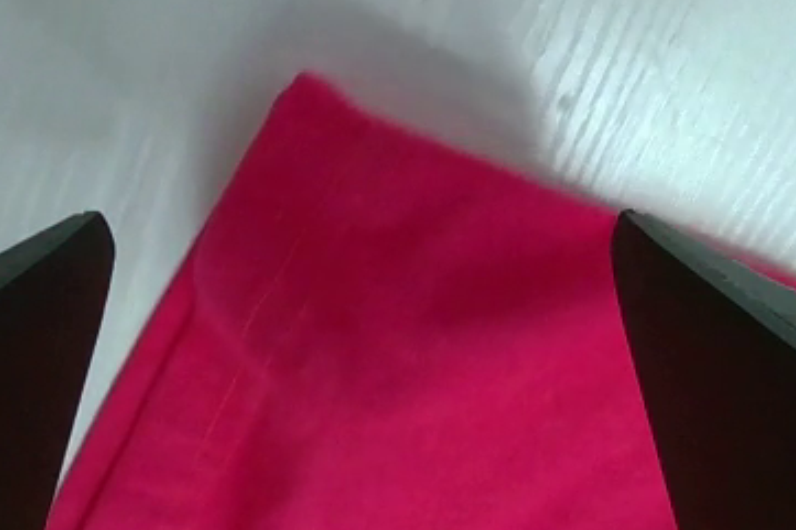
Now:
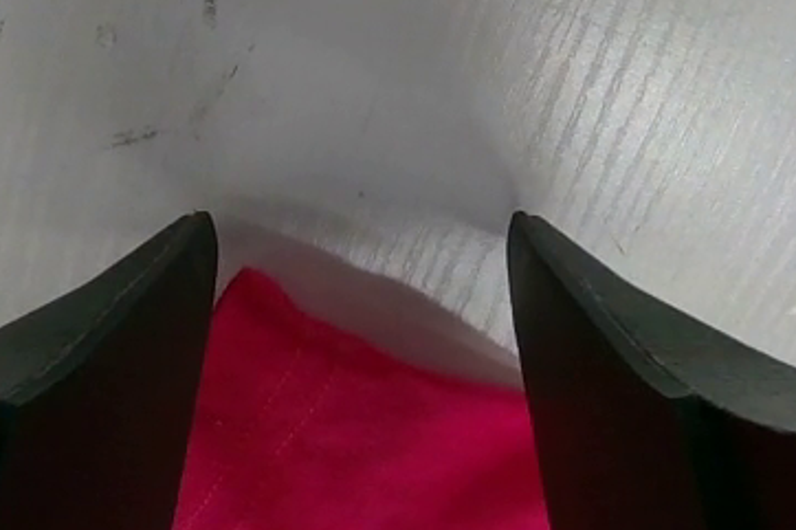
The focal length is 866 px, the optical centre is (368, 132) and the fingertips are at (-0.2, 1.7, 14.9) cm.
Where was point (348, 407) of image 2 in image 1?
[405, 195]
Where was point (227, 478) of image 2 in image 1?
[287, 269]
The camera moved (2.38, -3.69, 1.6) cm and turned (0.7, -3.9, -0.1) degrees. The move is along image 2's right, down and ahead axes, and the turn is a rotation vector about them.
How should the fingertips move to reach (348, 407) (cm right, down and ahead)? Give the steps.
In image 1: (405, 195)
Lens distortion: small
Corrected for the turn = (405, 195) rotated by (-0.7, 3.9, 0.1) degrees = (464, 206)
Disparity in y = 206 - 407 = -201 px
Pixels from centre = 206 - 132 = 74 px
Depth = (focal length * move down - pixels from centre * move ahead) / disparity = (866 * (-3.69) - 74 * 1.6) / (-201) = (-3195.54 - 118.4) / (-201) = -3313.94 / (-201) = 16.5 cm
Right of the camera = (x - centre x) * depth / focal length = (348 - 368) * 16.5 / 866 = -0.4 cm
Down from the camera = (y - centre y) * depth / focal length = (407 - 132) * 16.5 / 866 = 5.2 cm
From the fingertips = (right, down, depth) - fingertips = (-0.4, 5.2, 16.5) - (-0.2, 1.7, 14.9) = (-0.2, 3.5, 1.6) cm
If I closed now, would that point be between the fingertips? no
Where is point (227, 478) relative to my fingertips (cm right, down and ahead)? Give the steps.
In image 1: (287, 269)
Lens distortion: small
Corrected for the turn = (287, 269) rotated by (-0.7, 3.9, 0.1) degrees = (346, 279)
Disparity in y = 279 - 478 = -199 px
Pixels from centre = 279 - 132 = 147 px
Depth = (focal length * move down - pixels from centre * move ahead) / disparity = (866 * (-3.69) - 147 * 1.6) / (-199) = (-3195.54 - 235.2) / (-199) = -3430.74 / (-199) = 17.2 cm
Right of the camera = (x - centre x) * depth / focal length = (227 - 368) * 17.2 / 866 = -2.8 cm
Down from the camera = (y - centre y) * depth / focal length = (478 - 132) * 17.2 / 866 = 6.9 cm
From the fingertips = (right, down, depth) - fingertips = (-2.8, 6.9, 17.2) - (-0.2, 1.7, 14.9) = (-2.6, 5.2, 2.3) cm
If I closed now, would that point be between the fingertips? no
